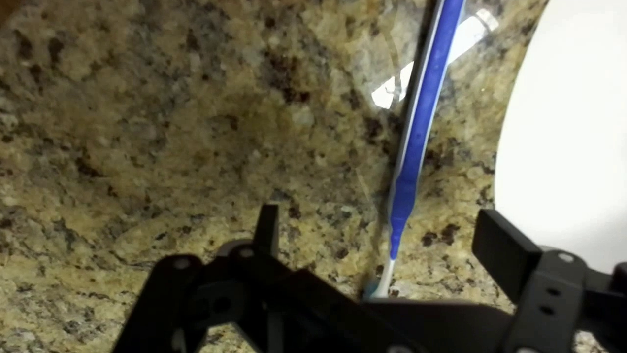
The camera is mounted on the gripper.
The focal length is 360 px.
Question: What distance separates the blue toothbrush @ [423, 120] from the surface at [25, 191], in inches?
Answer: 7.7in.

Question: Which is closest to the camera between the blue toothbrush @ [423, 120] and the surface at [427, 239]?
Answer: The blue toothbrush @ [423, 120].

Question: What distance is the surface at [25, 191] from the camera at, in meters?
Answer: 0.178m.

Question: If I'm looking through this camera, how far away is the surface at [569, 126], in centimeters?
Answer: 17.7cm.

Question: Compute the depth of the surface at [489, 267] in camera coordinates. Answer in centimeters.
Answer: 14.8cm.

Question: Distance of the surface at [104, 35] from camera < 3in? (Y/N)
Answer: N.

